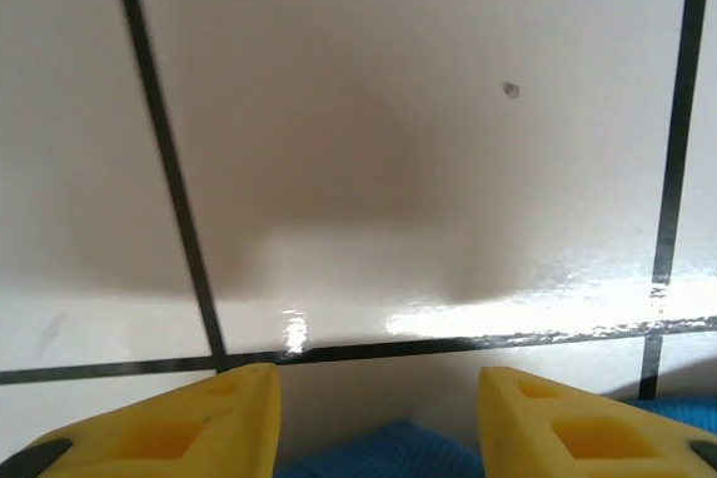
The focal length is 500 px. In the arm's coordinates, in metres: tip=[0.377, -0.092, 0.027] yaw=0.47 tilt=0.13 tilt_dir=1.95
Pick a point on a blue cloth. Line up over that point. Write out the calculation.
Blue cloth: pixel (402, 466)
Where the gripper would land: (376, 333)
Gap right in the picture ≈ 0.005 m
Gap up in the picture ≈ -0.027 m
Picture right, in the arm's axes = (cos(yaw), sin(yaw)) = (cos(0.47), sin(0.47)) = (0.892, 0.453)
Picture up, in the arm's axes = (-sin(yaw), cos(yaw)) = (-0.453, 0.892)
Move = gap right * picture right + gap up * picture up = 0.005 * (0.892, 0.453) + (-0.027) * (-0.453, 0.892) = (0.017, -0.022) m
Target = tip + move = (0.377, -0.092) + (0.017, -0.022) = (0.394, -0.114) m
Distance to move = sqrt(0.017^2 + (-0.022)^2) = 0.028 m
Lined up before moving (within 0.02 m)? 0.028 >= 0.02, so no
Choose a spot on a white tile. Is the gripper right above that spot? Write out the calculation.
White tile: pixel (81, 280)
Where the gripper would land: (376, 333)
Gap right in the picture ≈ -0.065 m
Gap up in the picture ≈ 0.013 m
Picture right, in the arm's axes = (cos(yaw), sin(yaw)) = (cos(0.47), sin(0.47)) = (0.892, 0.453)
Picture up, in the arm's axes = (-sin(yaw), cos(yaw)) = (-0.453, 0.892)
Move = gap right * picture right + gap up * picture up = -0.065 * (0.892, 0.453) + 0.013 * (-0.453, 0.892) = (-0.064, -0.018) m
Target = tip + move = (0.377, -0.092) + (-0.064, -0.018) = (0.313, -0.110) m
Distance to move = sqrt((-0.064)^2 + (-0.018)^2) = 0.066 m
Lined up (within 0.02 m)? 0.066 >= 0.02, so no
